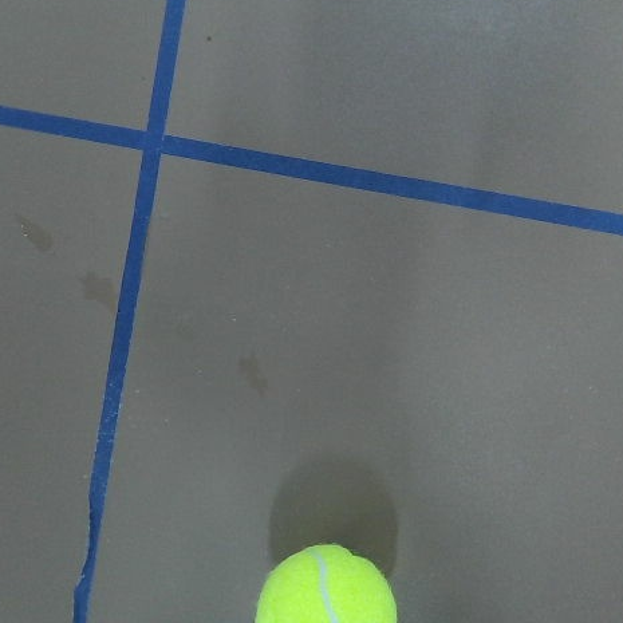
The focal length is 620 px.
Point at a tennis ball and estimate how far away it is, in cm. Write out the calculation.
Pixel: (326, 586)
Opposite edges: (264, 583), (389, 583)
Apparent size = 389 - 264 = 125 px
True size: about 6.2 cm
Depth = focal length * true size / apparent size = 620 * 6.2 / 125 = 30.8 cm
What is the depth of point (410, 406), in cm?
33.0
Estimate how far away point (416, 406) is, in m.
0.330
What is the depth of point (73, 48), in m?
0.331
